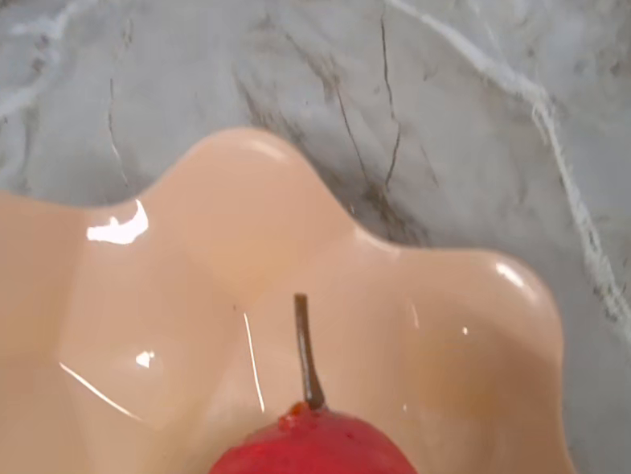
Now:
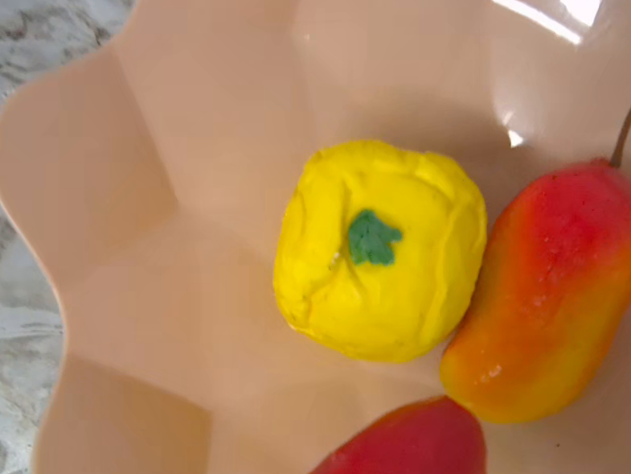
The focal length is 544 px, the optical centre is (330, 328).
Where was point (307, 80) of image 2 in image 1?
[74, 401]
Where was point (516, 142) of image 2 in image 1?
hidden
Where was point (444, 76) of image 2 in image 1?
[217, 384]
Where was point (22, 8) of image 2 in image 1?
out of view
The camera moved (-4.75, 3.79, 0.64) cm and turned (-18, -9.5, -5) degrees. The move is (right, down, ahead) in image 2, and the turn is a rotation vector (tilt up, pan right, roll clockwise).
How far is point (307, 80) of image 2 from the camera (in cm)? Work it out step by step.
Match in image 1: (74, 401)
Lens distortion: small, but non-square pixels can throw off triangulation
Estimated depth: about 19.2 cm
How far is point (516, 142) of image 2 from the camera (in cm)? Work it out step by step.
Match in image 1: hidden, so can't triangulate
Estimated depth: about 19.3 cm
